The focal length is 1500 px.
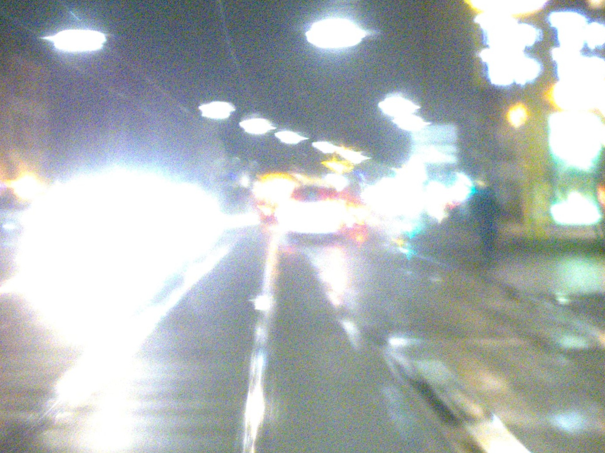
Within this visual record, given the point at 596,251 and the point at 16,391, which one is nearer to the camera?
the point at 16,391

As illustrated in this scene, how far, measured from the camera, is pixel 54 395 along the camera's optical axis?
11720 mm

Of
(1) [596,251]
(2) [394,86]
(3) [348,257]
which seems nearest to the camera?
(1) [596,251]

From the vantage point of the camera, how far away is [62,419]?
1050 cm

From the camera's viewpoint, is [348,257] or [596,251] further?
[348,257]

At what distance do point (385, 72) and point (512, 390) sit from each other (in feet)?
163

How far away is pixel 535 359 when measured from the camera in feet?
48.0

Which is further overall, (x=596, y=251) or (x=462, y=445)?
(x=596, y=251)

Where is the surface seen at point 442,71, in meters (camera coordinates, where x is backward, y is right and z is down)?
(-60.84, 5.67, -6.25)

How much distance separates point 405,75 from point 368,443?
5197 centimetres

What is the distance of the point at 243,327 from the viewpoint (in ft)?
58.9

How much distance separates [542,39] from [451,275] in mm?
18684

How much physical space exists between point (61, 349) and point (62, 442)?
5.59 metres

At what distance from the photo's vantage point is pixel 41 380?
42.2 feet

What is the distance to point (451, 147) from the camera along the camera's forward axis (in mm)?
60918

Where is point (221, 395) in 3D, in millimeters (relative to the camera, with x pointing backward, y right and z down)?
(-11663, -632, 1302)

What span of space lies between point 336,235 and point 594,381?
122ft

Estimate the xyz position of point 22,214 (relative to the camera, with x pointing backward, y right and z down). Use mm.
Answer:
(-67927, -12691, -540)

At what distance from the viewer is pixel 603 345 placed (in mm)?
16259

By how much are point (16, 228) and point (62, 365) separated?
54.9m

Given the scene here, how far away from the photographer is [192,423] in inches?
402

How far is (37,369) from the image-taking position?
1374cm

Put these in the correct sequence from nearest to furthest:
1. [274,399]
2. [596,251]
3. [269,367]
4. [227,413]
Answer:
[227,413]
[274,399]
[269,367]
[596,251]
